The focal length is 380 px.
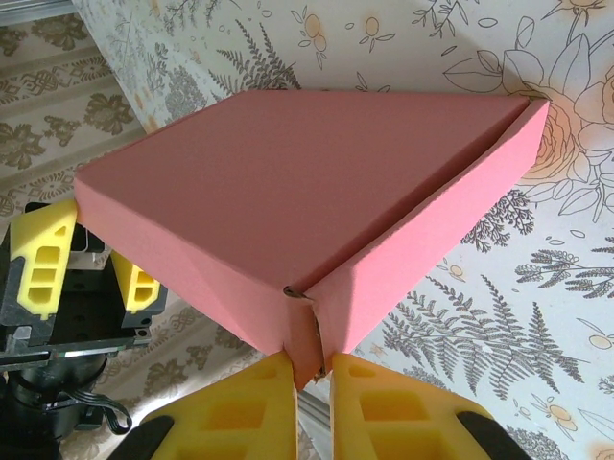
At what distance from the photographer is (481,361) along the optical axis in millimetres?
243

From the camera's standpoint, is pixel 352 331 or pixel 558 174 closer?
pixel 352 331

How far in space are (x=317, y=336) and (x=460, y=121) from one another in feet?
0.320

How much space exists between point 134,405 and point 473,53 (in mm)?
663

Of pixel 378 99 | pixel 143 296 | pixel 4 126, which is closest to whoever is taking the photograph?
pixel 378 99

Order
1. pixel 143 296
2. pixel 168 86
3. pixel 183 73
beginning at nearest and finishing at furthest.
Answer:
pixel 143 296 → pixel 183 73 → pixel 168 86

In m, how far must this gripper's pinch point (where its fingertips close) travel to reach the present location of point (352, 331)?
0.015

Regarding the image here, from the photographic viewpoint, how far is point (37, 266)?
0.652ft

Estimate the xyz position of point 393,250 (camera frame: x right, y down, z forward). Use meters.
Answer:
(0.022, 0.006, 0.100)

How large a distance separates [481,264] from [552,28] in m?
0.117

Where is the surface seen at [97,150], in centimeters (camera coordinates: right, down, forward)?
(-33.4, -12.4, 58.4)

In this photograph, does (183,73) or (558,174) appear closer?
(558,174)

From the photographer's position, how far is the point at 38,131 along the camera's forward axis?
1.787ft

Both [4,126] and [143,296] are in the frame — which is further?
[4,126]

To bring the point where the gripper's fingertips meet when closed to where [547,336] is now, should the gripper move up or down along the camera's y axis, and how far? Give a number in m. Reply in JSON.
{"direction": "down", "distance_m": 0.021}

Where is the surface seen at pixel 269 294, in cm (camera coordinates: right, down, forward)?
(-1.0, 1.5, 8.9)

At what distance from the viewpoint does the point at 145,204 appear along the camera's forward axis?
0.140 m

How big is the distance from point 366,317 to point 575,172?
0.109 m

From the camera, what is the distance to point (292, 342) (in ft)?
0.296

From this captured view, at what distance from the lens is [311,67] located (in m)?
0.226

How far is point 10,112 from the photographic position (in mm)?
528

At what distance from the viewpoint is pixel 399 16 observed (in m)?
0.168

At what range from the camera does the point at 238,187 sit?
13.3cm

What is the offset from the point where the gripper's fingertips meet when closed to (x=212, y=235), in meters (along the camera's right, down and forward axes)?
(-0.030, -0.034, 0.018)

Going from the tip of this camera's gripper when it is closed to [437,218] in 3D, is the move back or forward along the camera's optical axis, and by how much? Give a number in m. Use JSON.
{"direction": "forward", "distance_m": 0.018}

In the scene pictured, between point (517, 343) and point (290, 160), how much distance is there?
0.560 feet

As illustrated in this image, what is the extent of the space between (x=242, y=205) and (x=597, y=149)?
130 mm
